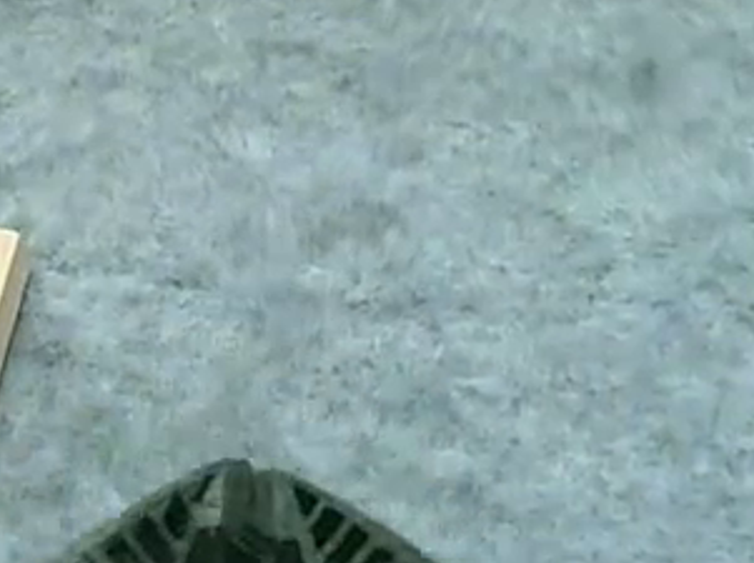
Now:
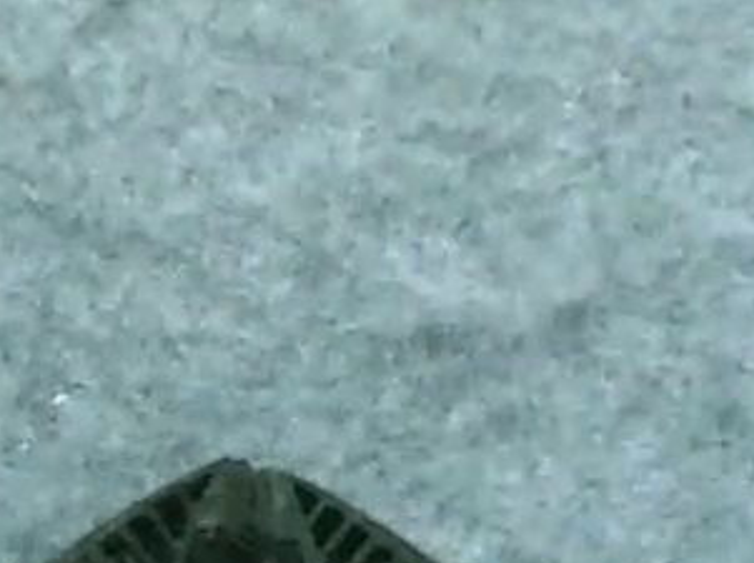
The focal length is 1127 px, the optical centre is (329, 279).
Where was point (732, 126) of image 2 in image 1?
out of view
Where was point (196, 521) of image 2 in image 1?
on the gripper
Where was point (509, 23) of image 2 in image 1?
[515, 543]
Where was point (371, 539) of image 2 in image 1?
on the gripper
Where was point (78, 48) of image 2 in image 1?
hidden
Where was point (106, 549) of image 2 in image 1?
on the gripper
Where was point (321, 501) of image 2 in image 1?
on the gripper
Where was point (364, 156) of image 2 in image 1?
out of view
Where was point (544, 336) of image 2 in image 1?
out of view
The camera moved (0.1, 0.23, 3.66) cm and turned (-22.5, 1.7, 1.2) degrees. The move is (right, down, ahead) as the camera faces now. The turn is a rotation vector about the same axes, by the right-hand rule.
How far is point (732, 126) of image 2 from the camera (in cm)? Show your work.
Match in image 1: out of view, so can't triangulate
Depth by eye ≈ 14.1 cm
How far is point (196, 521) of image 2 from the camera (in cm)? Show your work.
Match in image 1: it moves with the camera, so can't triangulate
Depth by eye ≈ 11.4 cm
